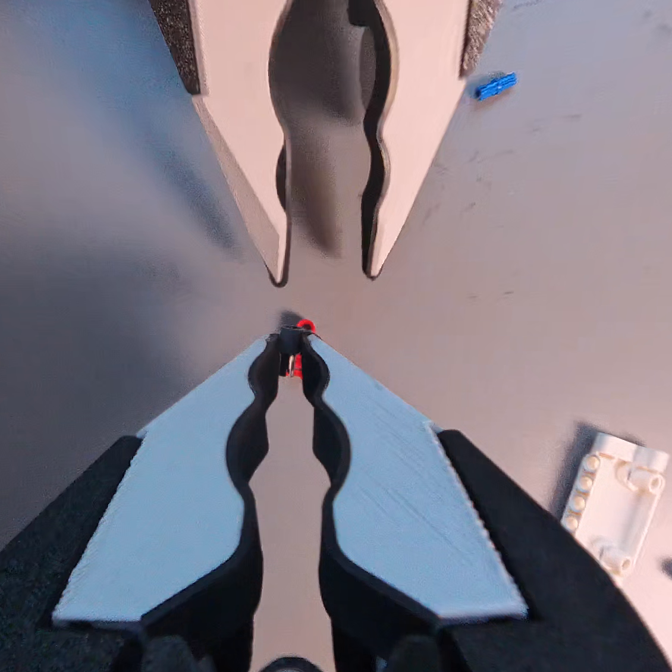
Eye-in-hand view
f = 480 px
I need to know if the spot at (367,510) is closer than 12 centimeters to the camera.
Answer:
Yes.
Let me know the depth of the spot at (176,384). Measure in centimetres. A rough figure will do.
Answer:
19 centimeters.
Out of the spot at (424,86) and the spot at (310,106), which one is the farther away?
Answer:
The spot at (310,106).
